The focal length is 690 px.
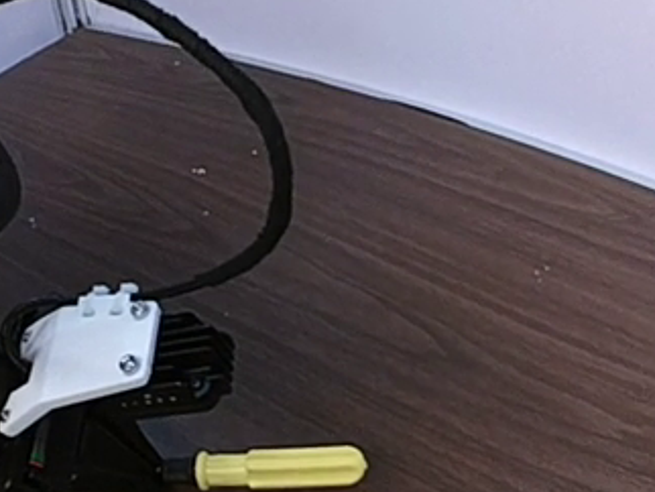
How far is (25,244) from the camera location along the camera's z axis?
1.619 feet

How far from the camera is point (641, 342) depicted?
0.40 metres

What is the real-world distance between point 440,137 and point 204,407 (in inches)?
15.34

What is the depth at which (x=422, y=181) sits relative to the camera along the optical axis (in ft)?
1.74

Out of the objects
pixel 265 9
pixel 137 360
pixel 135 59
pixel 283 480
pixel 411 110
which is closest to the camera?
pixel 137 360

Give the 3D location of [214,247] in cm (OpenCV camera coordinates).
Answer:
(-7.9, 0.0, 48.1)

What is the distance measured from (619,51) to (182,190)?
363 mm

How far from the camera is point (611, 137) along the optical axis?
1.777 feet

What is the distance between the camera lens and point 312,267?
462 mm

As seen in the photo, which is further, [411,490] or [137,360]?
[411,490]

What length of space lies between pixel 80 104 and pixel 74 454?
1.556 ft

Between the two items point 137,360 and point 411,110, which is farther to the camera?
point 411,110

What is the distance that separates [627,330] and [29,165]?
501mm

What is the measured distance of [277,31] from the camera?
0.68 meters

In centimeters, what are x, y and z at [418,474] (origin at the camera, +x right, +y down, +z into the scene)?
(4.7, 11.8, 34.1)

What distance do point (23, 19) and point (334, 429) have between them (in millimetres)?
704

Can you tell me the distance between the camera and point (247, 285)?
0.45 metres

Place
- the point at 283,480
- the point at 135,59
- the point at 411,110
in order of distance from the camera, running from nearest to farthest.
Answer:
1. the point at 283,480
2. the point at 411,110
3. the point at 135,59

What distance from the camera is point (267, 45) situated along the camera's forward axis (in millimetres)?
700

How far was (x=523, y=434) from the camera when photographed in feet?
1.17

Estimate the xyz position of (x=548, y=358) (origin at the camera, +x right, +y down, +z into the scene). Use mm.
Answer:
(132, 66, 395)

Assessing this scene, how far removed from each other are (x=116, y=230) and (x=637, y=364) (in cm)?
37.3

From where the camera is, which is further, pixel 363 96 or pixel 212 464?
pixel 363 96
